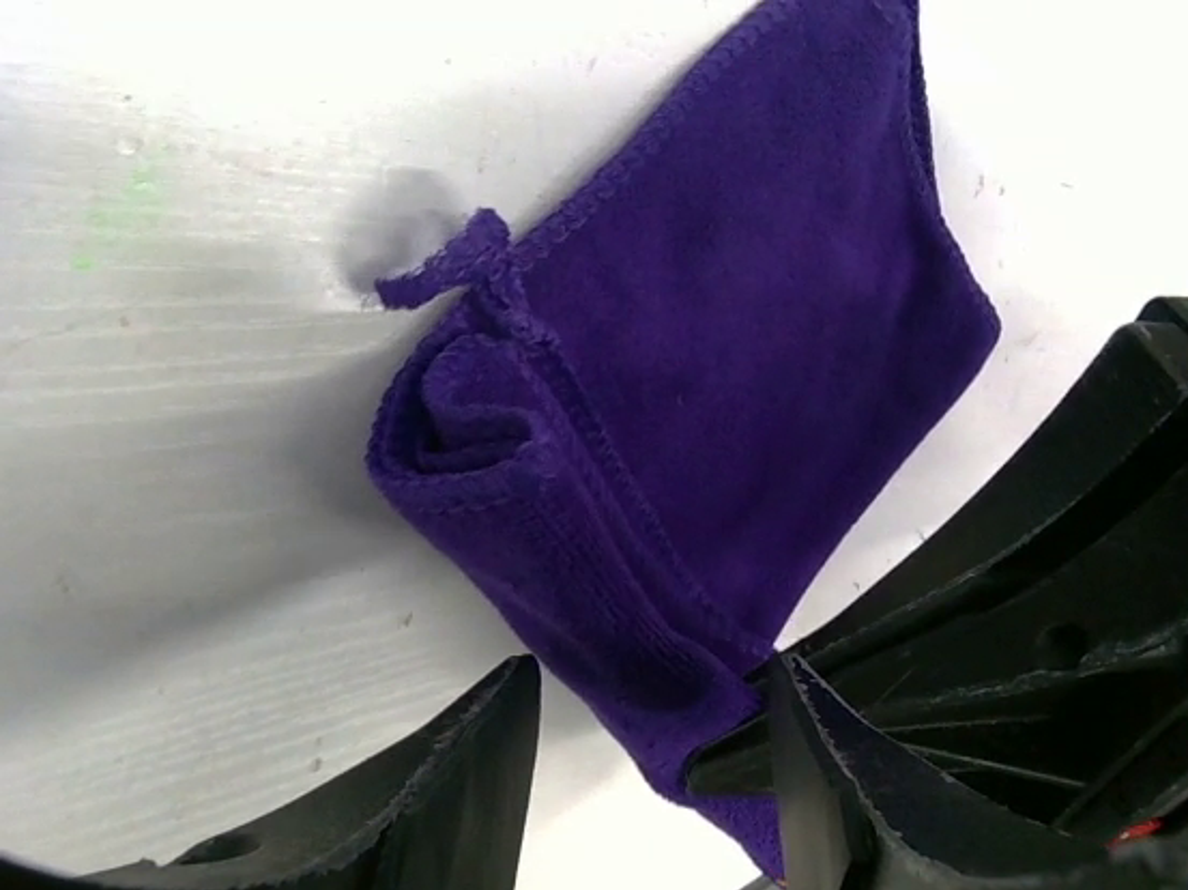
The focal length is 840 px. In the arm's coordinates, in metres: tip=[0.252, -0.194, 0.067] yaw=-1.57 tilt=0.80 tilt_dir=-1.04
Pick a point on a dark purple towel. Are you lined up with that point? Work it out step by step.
Dark purple towel: pixel (675, 385)
Where the gripper would land if lowered vertically: (604, 625)
Error right in the image: about 0.051 m
Error up in the image: about 0.026 m
Image right, in the arm's axes = (cos(yaw), sin(yaw)) = (cos(-1.57), sin(-1.57)) = (0.001, -1.000)
Image up, in the arm's axes = (-sin(yaw), cos(yaw)) = (1.000, 0.001)
Move = error right * image right + error up * image up = 0.051 * (0.001, -1.000) + 0.026 * (1.000, 0.001) = (0.026, -0.051) m
Goal = tip + move = (0.252, -0.194) + (0.026, -0.051) = (0.278, -0.245) m
Length of the move = sqrt(0.026^2 + (-0.051)^2) = 0.057 m
Lined up (within 0.02 m)? 0.057 >= 0.02, so no
